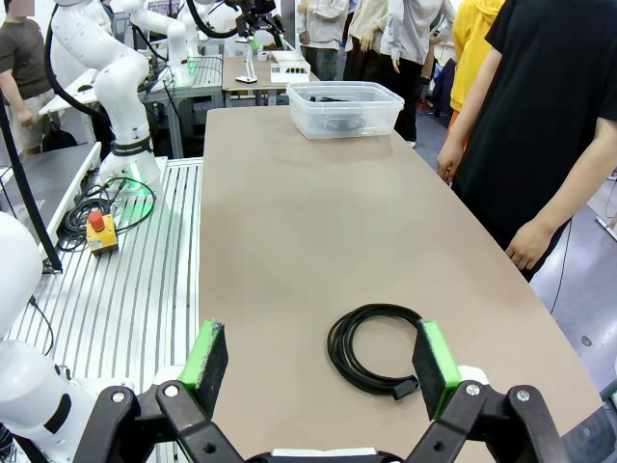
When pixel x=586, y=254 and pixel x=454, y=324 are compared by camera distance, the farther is pixel x=586, y=254.
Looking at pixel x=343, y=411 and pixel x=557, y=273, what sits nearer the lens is pixel x=343, y=411.
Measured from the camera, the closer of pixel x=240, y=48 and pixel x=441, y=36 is pixel x=441, y=36.
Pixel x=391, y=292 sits 0.56 metres from the camera.
